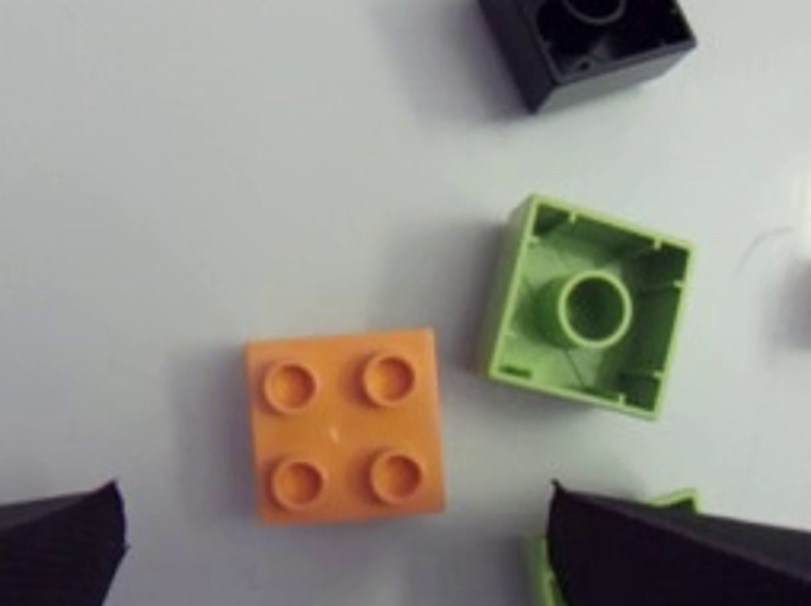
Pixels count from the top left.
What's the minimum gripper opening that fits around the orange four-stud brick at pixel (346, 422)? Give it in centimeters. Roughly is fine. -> 3 cm
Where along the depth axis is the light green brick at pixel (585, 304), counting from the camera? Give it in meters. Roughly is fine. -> 0.12 m
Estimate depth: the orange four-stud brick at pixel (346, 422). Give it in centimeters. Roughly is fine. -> 12 cm
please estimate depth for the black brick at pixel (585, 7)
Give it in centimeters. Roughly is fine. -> 12 cm
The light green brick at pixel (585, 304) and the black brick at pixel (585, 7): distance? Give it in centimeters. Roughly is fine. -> 6 cm
